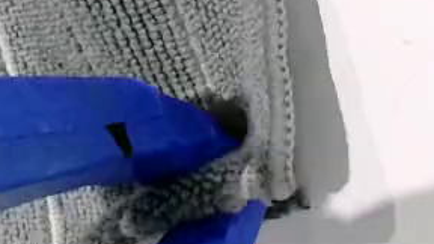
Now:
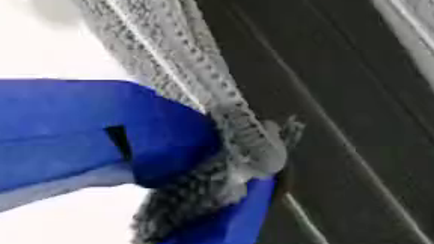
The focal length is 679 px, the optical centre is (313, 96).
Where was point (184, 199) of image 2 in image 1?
on the gripper
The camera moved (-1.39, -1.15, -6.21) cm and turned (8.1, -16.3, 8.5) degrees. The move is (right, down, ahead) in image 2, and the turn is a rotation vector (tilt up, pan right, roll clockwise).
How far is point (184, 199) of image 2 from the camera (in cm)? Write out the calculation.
Same point in image 1: it moves with the camera, so can't triangulate
Depth ≈ 11.9 cm
